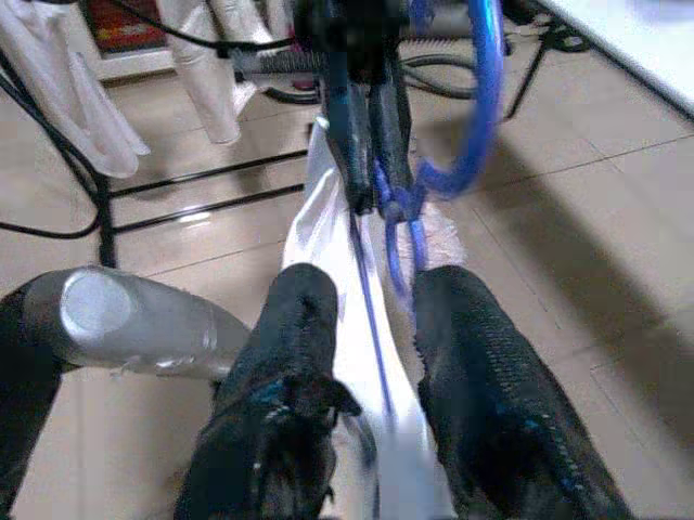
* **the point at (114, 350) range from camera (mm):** 421
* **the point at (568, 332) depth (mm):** 1087
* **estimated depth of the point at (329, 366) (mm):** 73
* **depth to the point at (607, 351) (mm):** 1062
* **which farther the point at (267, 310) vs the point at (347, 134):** point at (347, 134)
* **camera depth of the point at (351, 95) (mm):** 145
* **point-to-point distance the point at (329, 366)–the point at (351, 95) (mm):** 102
